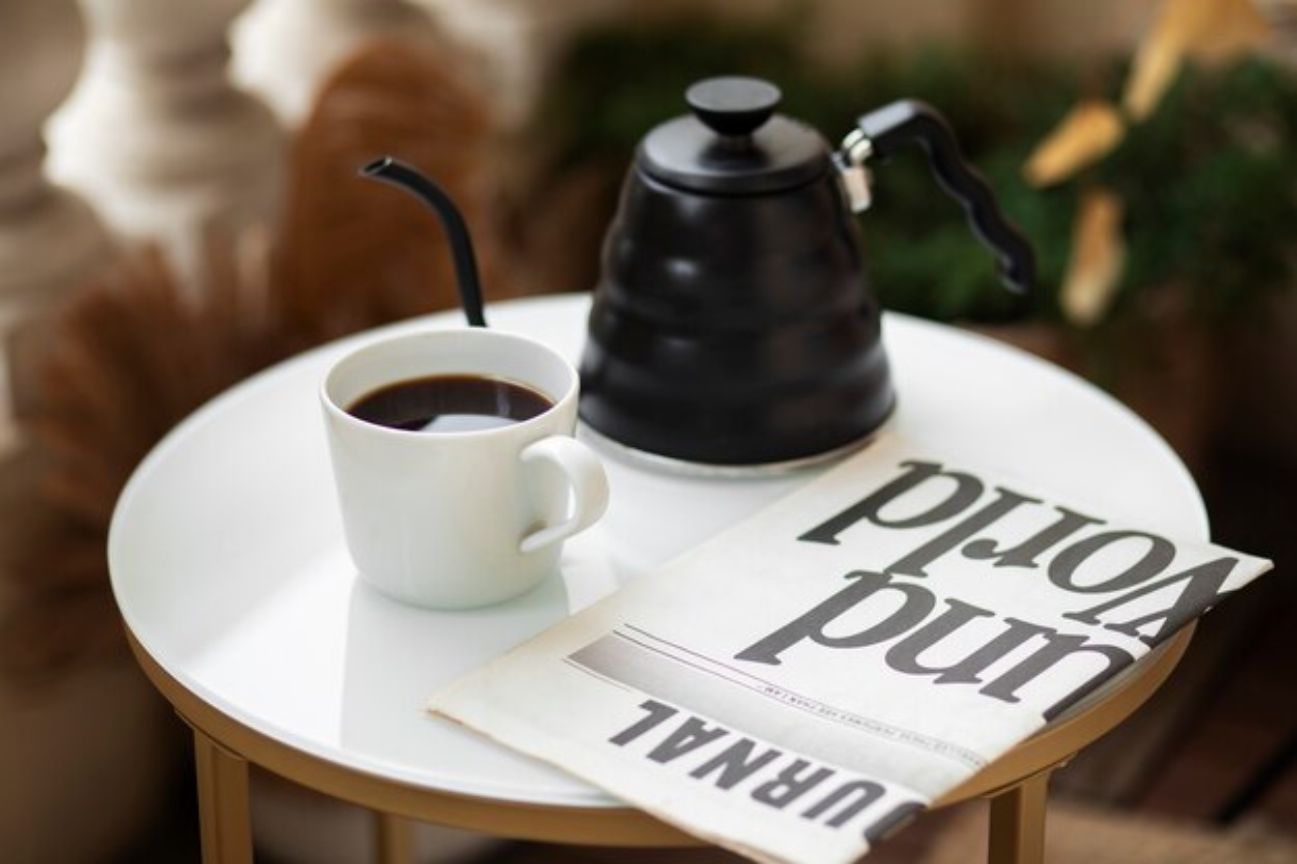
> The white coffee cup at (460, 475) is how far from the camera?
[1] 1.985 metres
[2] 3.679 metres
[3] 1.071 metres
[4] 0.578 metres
[3]
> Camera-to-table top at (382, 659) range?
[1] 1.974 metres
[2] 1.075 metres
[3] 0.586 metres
[2]
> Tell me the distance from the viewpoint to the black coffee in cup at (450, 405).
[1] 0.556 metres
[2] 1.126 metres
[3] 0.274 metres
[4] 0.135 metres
[2]
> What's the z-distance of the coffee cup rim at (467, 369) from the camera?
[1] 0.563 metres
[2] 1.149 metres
[2]
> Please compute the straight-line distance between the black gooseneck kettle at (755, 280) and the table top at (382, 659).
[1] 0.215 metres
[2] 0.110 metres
[1]
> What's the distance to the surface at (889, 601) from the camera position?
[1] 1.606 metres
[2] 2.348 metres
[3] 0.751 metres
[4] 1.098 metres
[4]
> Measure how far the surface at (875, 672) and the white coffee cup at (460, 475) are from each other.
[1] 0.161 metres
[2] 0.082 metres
[1]
